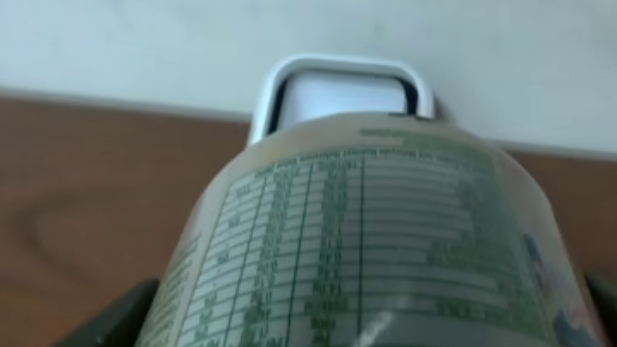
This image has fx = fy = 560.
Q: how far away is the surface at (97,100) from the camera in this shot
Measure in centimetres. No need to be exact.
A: 42 cm.
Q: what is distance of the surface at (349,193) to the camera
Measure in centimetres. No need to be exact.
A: 7 cm.
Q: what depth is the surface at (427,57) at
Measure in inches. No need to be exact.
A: 13 in.
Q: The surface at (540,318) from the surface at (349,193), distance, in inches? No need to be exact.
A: 1 in.
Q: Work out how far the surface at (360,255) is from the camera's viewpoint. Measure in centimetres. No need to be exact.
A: 6 cm.
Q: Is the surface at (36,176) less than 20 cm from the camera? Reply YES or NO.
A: NO.
